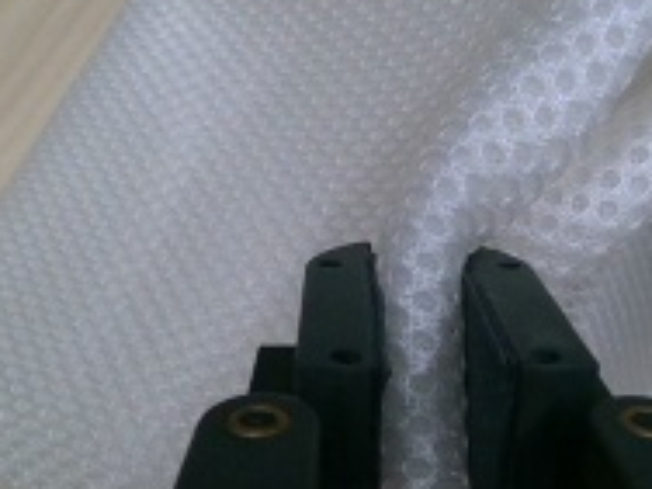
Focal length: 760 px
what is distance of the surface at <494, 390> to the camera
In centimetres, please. 8.4 centimetres
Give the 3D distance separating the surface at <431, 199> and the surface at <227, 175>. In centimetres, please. 10.7 centimetres
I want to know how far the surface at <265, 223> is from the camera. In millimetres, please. 196 millimetres
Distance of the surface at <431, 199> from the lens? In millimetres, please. 105 millimetres
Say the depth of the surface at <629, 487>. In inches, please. 2.5 inches
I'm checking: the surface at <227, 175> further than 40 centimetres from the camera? no
